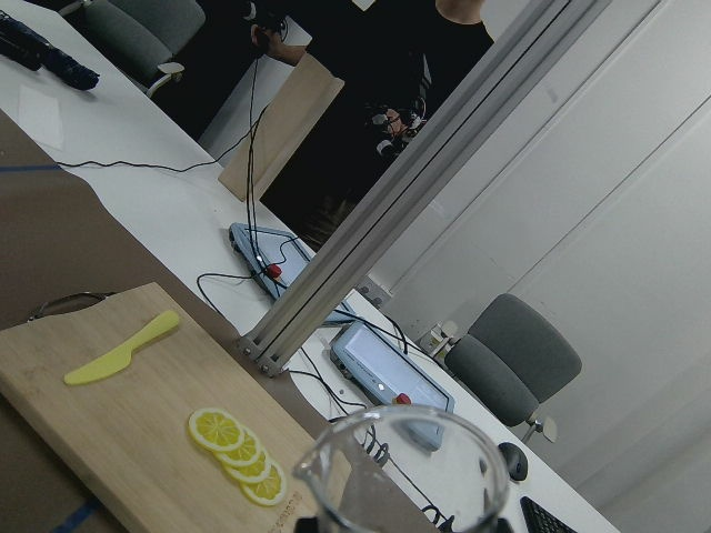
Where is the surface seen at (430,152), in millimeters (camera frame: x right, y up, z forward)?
(81, 123, 565)

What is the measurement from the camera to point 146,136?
4.095 feet

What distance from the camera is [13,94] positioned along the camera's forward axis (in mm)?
993

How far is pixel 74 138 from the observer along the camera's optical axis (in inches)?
40.30

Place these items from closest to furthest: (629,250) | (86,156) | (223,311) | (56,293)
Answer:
1. (56,293)
2. (223,311)
3. (86,156)
4. (629,250)

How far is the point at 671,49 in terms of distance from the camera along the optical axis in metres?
2.110

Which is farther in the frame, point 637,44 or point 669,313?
point 669,313

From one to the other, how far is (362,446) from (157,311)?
48.5cm

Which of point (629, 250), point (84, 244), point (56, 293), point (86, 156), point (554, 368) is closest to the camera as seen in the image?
point (56, 293)

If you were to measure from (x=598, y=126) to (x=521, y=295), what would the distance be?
2.750 feet

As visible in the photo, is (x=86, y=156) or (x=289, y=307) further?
(x=86, y=156)

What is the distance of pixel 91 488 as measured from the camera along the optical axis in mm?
416

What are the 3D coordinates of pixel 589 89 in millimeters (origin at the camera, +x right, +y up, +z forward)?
(1005, 759, 2219)

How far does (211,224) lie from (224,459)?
715mm

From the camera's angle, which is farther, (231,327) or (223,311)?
(223,311)

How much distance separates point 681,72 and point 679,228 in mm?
653

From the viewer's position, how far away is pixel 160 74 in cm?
235.2

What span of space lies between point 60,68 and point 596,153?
205.1 centimetres

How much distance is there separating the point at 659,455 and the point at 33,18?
2742 mm

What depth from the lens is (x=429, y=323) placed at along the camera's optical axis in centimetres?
265.2

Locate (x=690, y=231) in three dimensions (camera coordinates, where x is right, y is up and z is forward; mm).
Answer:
(1459, 146, 2241)

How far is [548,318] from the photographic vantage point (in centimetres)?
248.5

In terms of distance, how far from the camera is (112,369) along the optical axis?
0.500 metres
